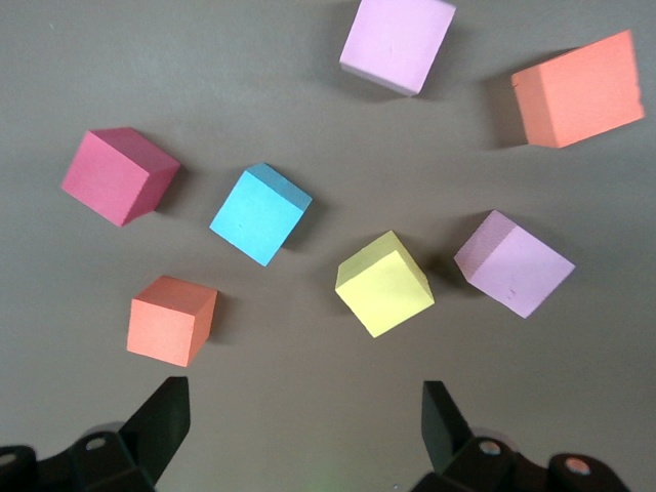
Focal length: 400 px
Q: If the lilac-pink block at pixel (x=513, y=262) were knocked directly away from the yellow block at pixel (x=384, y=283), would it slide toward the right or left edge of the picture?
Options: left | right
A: right
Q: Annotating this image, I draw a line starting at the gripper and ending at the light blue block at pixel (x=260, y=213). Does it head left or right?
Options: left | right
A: left
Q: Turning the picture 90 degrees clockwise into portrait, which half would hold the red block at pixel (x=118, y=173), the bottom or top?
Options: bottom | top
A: top
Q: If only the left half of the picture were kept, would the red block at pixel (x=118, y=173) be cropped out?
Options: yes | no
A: no
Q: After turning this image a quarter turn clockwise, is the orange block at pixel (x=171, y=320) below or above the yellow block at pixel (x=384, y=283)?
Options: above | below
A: above
